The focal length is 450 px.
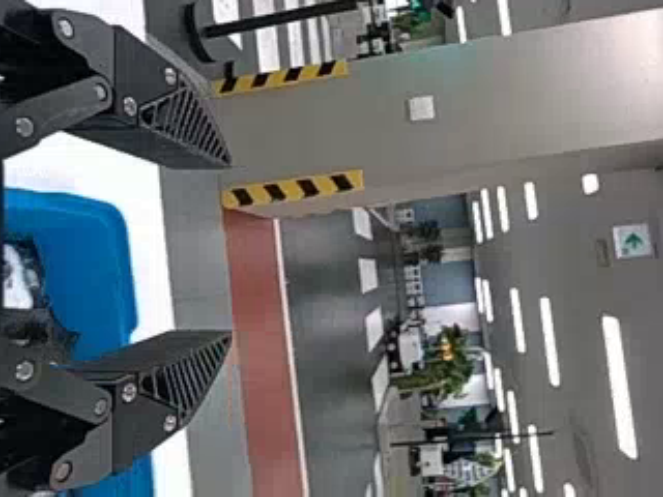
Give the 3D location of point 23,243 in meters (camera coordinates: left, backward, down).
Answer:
(0.272, -0.429, -0.005)

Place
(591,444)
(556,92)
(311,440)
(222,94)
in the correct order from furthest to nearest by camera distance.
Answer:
1. (591,444)
2. (311,440)
3. (222,94)
4. (556,92)

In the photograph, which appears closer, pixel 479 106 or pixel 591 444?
pixel 479 106

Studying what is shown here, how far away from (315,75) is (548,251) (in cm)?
449.2

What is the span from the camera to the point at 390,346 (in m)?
9.03

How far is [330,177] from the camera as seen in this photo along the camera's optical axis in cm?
241.8

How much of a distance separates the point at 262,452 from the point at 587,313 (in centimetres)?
354.7

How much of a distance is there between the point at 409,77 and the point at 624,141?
113.7 centimetres

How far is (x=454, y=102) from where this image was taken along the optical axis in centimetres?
228.4

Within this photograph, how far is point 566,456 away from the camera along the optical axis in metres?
5.74

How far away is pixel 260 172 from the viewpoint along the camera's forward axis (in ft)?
8.23

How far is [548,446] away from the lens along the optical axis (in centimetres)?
668.0

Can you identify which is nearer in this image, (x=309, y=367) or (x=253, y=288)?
(x=253, y=288)

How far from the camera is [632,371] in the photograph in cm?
349.3

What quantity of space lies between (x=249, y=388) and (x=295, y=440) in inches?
33.59

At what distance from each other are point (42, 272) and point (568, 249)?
528.1cm

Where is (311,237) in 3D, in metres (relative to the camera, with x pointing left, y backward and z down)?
(0.184, -4.601, -0.116)

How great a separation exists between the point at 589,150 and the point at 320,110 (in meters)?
1.42

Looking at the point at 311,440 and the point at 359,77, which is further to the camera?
the point at 311,440

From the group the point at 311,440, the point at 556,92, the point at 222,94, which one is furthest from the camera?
the point at 311,440

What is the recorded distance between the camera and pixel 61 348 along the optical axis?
422mm

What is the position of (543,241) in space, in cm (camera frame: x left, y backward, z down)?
(-290.9, -587.7, -10.0)

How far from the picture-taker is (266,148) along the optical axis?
2.51m
